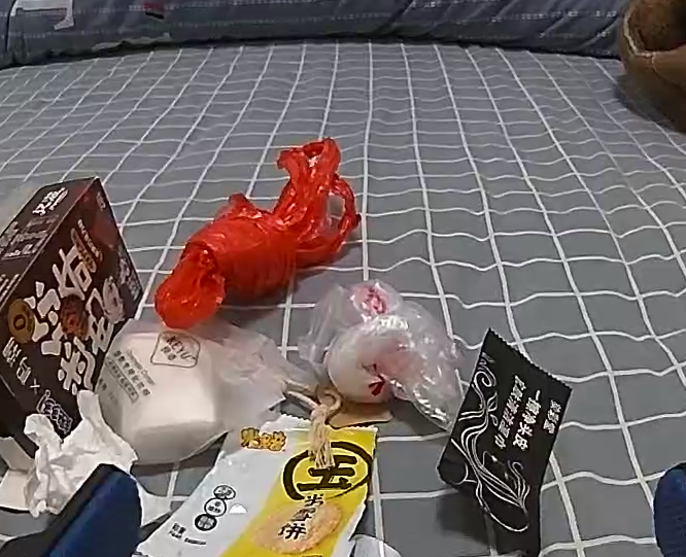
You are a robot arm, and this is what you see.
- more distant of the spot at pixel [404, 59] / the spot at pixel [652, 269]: the spot at pixel [404, 59]
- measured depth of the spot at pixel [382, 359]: 309mm
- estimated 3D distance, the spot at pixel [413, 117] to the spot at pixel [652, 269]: 347mm
